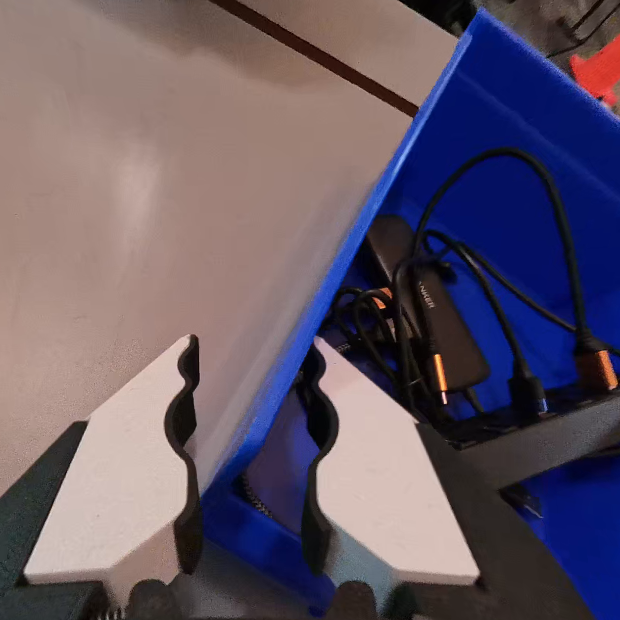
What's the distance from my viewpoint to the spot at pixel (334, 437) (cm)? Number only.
8.6

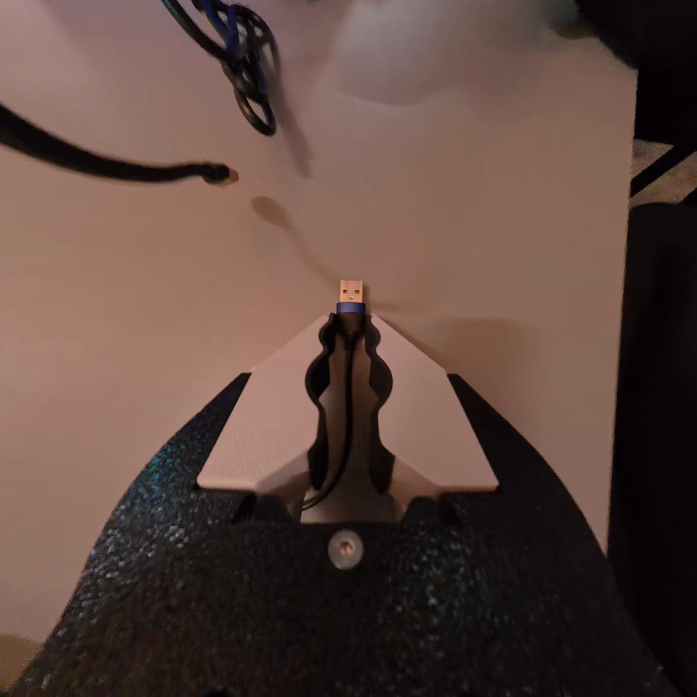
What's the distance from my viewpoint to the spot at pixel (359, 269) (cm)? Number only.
16.4

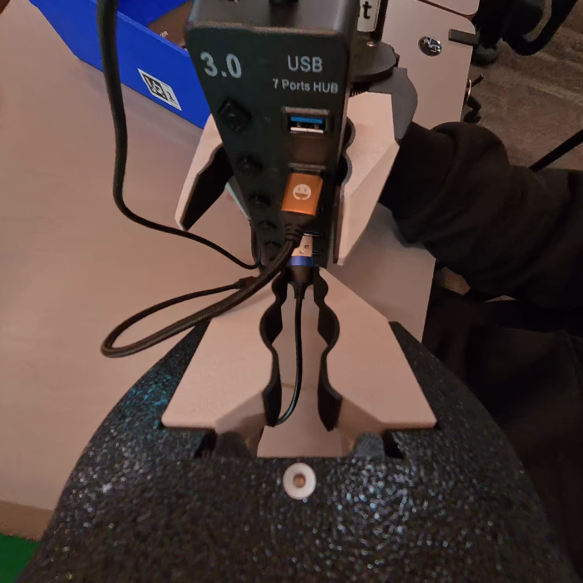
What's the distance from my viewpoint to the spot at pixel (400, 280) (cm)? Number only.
30.8

